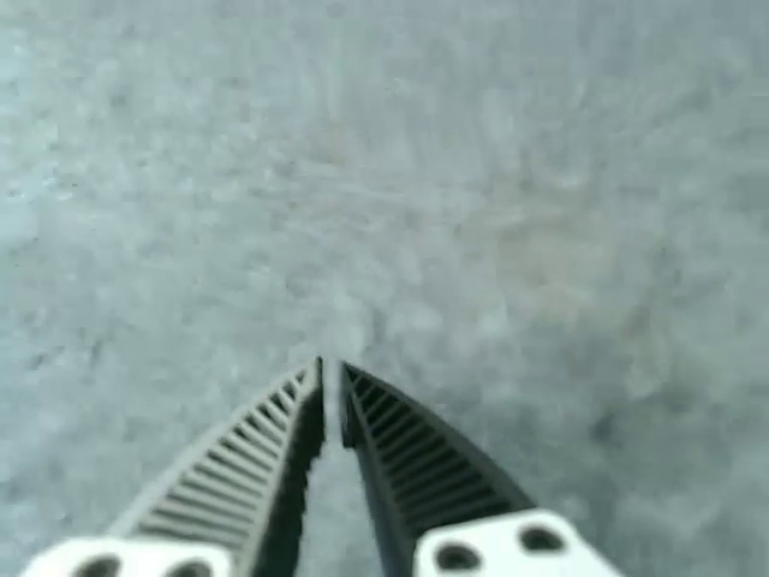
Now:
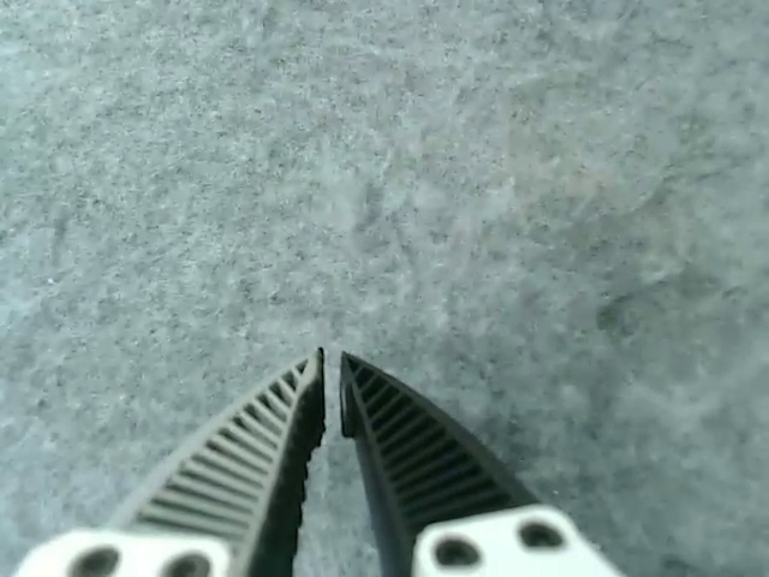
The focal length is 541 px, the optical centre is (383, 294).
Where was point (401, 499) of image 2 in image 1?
on the gripper
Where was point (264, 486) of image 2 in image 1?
on the gripper
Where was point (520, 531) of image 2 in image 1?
on the gripper
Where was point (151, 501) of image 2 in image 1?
on the gripper
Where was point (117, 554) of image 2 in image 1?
on the gripper
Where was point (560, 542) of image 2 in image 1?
on the gripper
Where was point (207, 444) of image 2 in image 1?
on the gripper
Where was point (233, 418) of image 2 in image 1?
on the gripper
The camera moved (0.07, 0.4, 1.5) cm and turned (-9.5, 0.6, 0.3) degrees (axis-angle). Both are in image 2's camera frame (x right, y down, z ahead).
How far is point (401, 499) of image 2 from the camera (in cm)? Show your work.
Match in image 1: it moves with the camera, so can't triangulate
Estimated depth ≈ 8.9 cm
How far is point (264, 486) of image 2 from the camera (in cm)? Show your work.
Match in image 1: it moves with the camera, so can't triangulate
Estimated depth ≈ 9.0 cm
